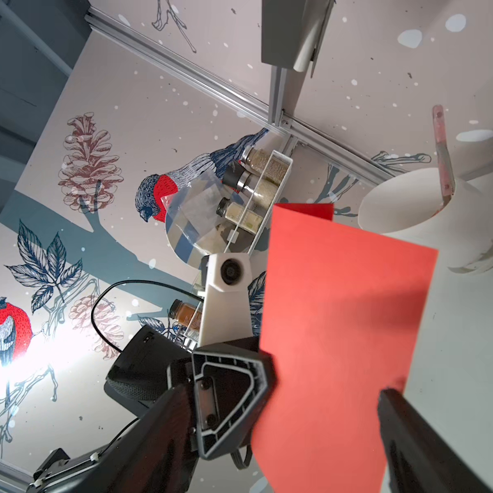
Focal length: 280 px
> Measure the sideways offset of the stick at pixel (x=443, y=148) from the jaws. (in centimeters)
From here, 21.7 centimeters right.
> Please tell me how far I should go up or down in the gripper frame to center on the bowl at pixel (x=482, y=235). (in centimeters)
Move the gripper 6.8 centimeters down.
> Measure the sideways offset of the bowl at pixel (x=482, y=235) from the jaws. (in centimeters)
From here, 26.9 centimeters right.
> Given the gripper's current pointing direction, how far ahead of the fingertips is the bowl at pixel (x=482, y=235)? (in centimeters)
Estimated 27.6 centimeters.
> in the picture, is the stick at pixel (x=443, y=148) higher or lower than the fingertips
The stick at pixel (x=443, y=148) is higher in the picture.
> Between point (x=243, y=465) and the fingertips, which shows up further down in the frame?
Point (x=243, y=465) is further down in the frame.
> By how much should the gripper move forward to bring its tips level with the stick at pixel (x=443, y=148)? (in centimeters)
Approx. 32.5 centimeters.
